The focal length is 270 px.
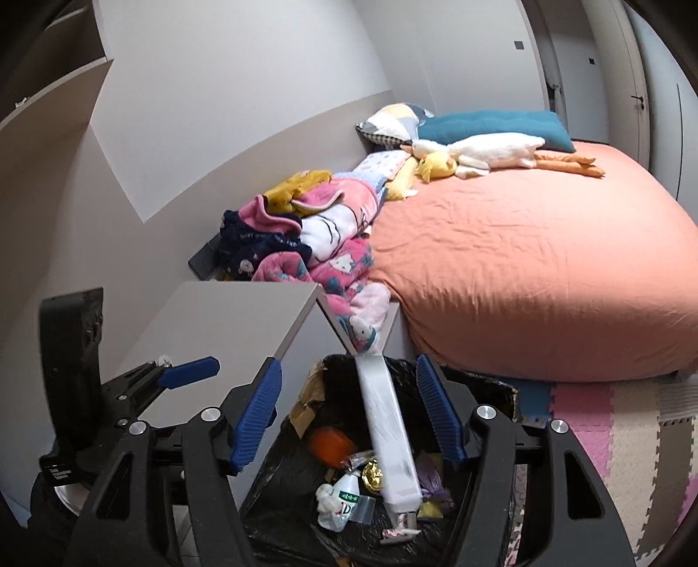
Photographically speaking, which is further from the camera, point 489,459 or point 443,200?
point 443,200

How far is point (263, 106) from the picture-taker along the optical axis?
0.85m

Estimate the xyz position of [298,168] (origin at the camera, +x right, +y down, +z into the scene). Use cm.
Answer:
(-22.5, -55.7, 108.1)

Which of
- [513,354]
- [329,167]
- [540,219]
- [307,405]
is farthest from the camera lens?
[329,167]

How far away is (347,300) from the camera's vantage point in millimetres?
725

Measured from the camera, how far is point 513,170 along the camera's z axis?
106.0 centimetres

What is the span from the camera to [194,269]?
70.1cm

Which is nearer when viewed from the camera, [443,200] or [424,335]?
[424,335]

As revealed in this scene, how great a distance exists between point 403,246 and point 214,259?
2.073 feet

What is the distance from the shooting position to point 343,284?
2.415ft

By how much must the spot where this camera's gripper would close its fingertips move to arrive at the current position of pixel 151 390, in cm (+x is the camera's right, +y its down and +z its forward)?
(-16.0, 4.1, 3.2)

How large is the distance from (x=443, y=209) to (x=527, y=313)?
0.57m

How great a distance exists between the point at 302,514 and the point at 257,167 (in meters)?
1.05

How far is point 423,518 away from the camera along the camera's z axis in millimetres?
332

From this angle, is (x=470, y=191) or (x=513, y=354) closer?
(x=513, y=354)

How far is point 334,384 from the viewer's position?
1.463 feet

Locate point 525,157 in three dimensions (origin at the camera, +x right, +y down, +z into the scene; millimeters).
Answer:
(909, -701, 1023)

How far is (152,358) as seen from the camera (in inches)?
18.02

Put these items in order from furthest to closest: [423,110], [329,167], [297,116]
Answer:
[423,110] > [329,167] > [297,116]

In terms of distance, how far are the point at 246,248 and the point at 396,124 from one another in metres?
1.40

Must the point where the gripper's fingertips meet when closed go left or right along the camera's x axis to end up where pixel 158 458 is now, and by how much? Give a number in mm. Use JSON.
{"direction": "left", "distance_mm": 60}

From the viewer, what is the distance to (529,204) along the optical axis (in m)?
0.84

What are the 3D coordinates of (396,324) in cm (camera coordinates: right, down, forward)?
(14.0, 9.1, 77.8)

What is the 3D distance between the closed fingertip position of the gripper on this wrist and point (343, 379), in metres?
0.33

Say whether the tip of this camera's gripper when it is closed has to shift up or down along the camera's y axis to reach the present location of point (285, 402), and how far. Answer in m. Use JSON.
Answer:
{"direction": "down", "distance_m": 0.129}

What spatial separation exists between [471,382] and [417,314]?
0.48 metres

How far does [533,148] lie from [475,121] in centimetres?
49.4
